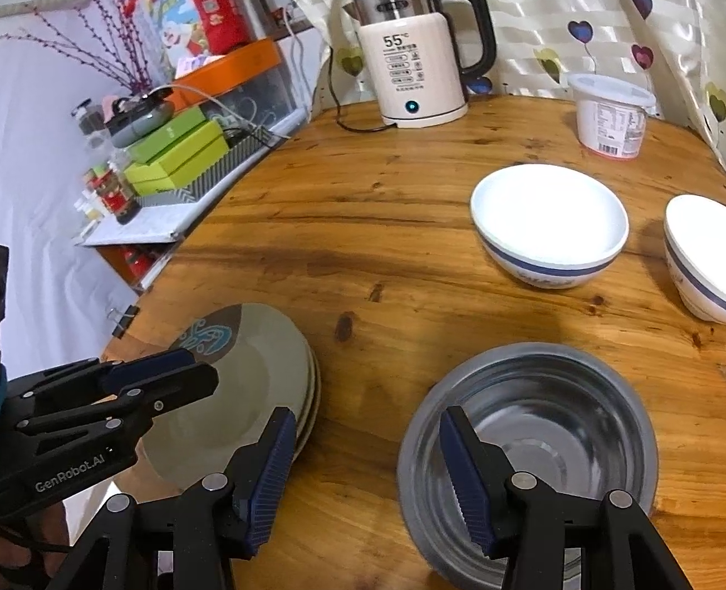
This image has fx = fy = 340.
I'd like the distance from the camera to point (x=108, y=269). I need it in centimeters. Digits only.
96.8
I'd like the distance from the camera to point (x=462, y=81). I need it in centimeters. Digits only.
44.4
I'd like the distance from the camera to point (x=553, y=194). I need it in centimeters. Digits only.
22.3
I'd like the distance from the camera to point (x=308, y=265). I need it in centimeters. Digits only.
32.3
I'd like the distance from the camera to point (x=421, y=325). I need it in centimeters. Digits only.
24.1
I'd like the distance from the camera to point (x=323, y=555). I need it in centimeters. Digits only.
15.3
